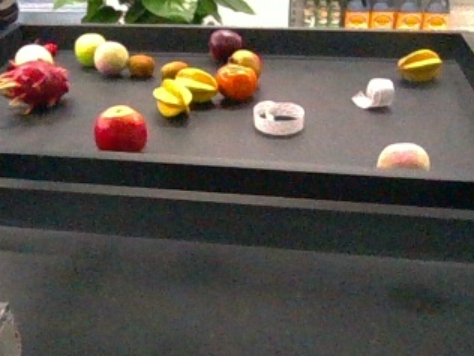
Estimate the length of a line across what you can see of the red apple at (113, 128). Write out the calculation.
Physical size ≈ 9.0 cm
Edge pixels: (95, 128), (146, 128)
Size in pixels = 146 − 95 = 51 px
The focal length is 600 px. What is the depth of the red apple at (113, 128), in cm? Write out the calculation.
Depth = focal length × physical size ÷ size in pixels = 600 × 9.0 ÷ 51 = 105.9 cm
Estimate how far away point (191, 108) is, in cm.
125.7
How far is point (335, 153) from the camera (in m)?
1.07
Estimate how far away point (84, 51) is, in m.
1.49
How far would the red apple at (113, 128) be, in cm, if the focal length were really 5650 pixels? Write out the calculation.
Depth = focal length × physical size ÷ size in pixels = 5650 × 9.0 ÷ 51 = 997.1 cm
